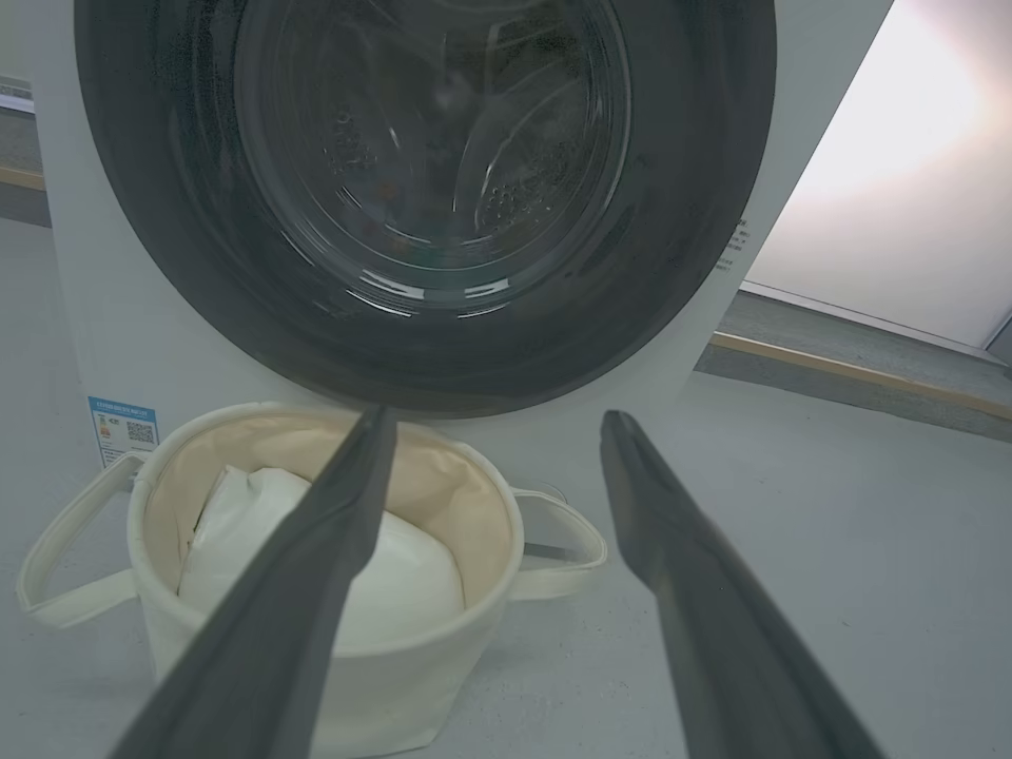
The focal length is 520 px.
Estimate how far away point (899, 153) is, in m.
1.34
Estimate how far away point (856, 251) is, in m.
1.51
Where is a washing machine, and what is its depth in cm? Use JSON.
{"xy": [417, 203], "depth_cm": 47.5}
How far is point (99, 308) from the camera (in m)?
0.47
